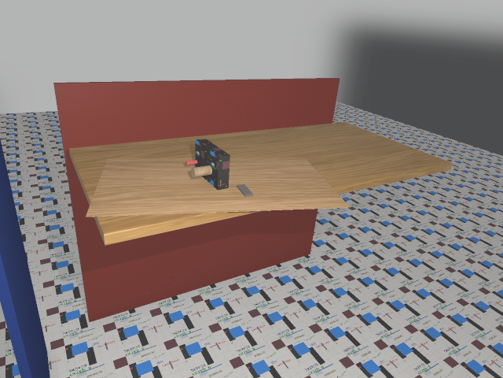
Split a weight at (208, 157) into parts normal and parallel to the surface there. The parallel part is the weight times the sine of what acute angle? 90 degrees.
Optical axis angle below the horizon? 25 degrees.
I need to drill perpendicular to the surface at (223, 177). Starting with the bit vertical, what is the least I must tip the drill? 90 degrees.
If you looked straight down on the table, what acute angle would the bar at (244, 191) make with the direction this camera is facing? 24 degrees.
